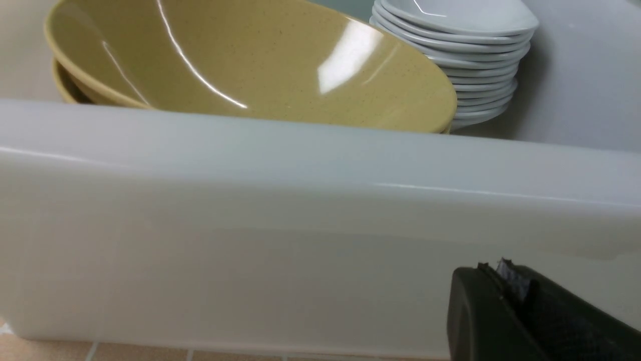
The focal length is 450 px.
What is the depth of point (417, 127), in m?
0.268
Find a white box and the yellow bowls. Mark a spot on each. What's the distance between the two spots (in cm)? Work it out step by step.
White box: pixel (300, 210), depth: about 12.5 cm
Yellow bowls: pixel (261, 65), depth: about 34.9 cm
Offset in the image plane: about 10.8 cm
Depth offset = 34.9 - 12.5 = 22.4 cm
Straight-line distance = sqrt(offset in the image plane^2 + depth offset^2) = sqrt(10.8^2 + 22.4^2) = 24.9 cm
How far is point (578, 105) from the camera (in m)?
0.336
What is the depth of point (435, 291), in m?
0.166
